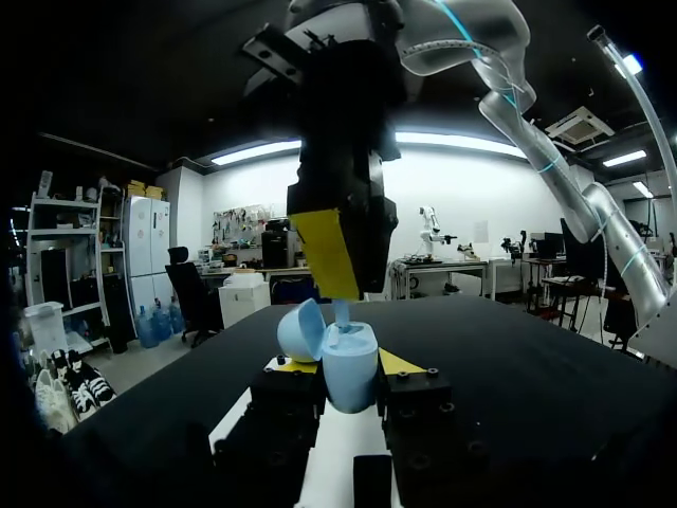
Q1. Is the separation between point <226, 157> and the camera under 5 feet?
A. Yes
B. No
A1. B

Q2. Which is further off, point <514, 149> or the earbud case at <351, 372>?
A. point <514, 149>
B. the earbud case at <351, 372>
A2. A

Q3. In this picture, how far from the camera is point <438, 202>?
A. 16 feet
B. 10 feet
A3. B

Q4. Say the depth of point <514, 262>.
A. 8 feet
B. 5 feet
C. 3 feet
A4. A

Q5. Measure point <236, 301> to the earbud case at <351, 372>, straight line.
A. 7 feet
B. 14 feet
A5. A

